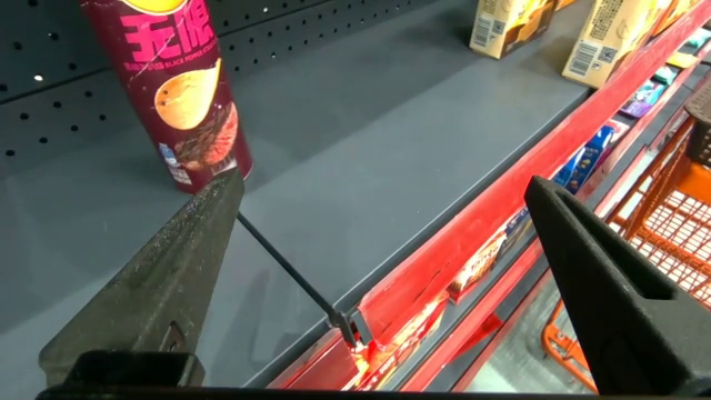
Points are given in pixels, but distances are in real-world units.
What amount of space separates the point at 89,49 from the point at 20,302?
0.21 metres

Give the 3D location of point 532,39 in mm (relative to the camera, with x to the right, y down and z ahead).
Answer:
(233, -212, 464)

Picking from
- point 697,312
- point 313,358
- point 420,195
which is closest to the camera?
point 697,312

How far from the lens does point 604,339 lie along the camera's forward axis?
3.29 inches

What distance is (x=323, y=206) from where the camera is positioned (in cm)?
27.5

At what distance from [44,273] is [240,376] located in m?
0.15

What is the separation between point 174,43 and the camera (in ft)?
0.72

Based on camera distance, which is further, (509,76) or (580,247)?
(509,76)

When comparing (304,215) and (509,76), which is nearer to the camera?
(304,215)

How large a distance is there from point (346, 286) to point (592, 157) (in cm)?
74.4

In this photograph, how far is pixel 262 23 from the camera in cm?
38.7

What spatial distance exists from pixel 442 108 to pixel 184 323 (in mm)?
331

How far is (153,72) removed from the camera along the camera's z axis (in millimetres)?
222

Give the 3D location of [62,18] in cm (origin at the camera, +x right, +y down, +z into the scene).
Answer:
(-23.1, -14.8, 28.7)

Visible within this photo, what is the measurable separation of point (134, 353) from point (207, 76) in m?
0.21

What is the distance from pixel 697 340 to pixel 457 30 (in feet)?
1.63

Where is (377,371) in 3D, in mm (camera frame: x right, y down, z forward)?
(31, 214, 460)

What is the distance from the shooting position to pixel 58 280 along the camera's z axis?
23.0cm

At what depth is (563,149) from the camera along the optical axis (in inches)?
13.97

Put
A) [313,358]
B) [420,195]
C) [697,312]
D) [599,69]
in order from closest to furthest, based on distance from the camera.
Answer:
[697,312], [313,358], [420,195], [599,69]

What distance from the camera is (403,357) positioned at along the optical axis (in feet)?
1.71

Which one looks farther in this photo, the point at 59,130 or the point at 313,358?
the point at 59,130

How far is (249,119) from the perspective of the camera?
0.34 meters
